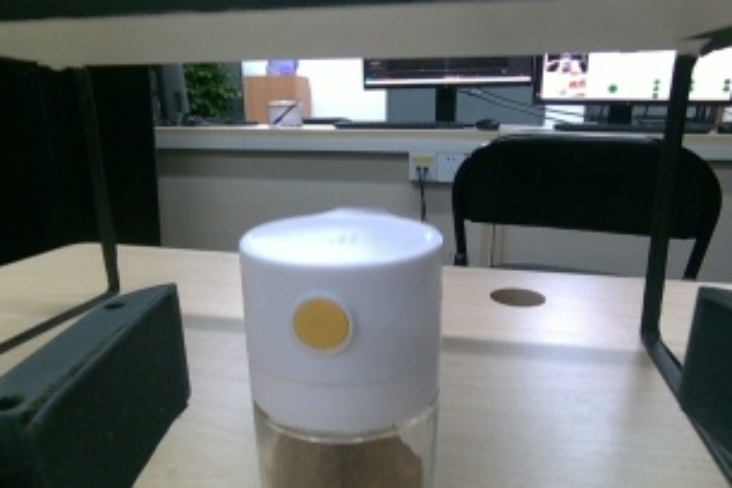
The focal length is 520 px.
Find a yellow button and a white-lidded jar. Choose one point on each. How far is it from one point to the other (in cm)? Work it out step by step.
Yellow button: pixel (319, 316), depth ≈ 13.0 cm
White-lidded jar: pixel (340, 266), depth ≈ 12.8 cm
Offset in the image plane ≈ 1.4 cm
Depth offset = 13.0 - 12.8 = 0.2 cm
Total distance = √(offset in the image plane² + depth offset²) = √(1.4² + 0.2²) = 1.4 cm
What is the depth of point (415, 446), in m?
0.155
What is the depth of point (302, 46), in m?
0.314
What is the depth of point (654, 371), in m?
0.341
